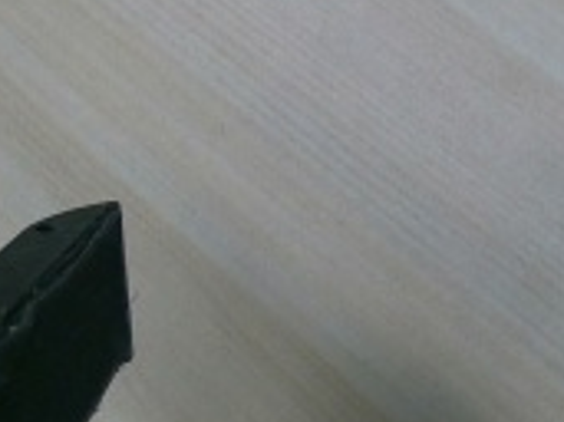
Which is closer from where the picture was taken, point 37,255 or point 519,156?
point 37,255

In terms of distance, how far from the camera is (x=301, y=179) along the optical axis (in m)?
0.156

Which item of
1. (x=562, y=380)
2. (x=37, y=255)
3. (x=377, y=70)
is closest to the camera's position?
(x=37, y=255)

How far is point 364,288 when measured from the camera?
0.148 metres

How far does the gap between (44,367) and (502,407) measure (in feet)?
0.315

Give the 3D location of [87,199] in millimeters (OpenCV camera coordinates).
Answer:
(-41, -3, 159)

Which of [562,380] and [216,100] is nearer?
[562,380]

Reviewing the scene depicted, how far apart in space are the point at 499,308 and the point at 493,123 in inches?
1.61

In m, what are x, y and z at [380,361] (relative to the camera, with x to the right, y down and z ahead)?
(0.020, 0.030, 0.144)

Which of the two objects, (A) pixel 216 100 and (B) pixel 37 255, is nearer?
(B) pixel 37 255

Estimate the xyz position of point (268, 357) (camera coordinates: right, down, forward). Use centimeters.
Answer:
(-0.2, 3.0, 14.6)

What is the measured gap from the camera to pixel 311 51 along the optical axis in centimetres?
16.4

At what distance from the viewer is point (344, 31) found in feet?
0.540

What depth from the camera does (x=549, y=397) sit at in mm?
139

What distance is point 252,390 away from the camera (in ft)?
0.475

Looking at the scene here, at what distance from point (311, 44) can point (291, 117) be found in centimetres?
1.9

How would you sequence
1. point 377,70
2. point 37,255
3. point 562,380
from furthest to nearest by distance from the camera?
point 377,70
point 562,380
point 37,255

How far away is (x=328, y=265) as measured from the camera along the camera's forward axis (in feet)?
0.493

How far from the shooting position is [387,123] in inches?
6.20

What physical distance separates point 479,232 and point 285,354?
0.157ft

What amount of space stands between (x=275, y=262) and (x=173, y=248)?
2.2cm

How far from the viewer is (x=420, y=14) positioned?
16.4cm

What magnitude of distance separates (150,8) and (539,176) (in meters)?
0.097
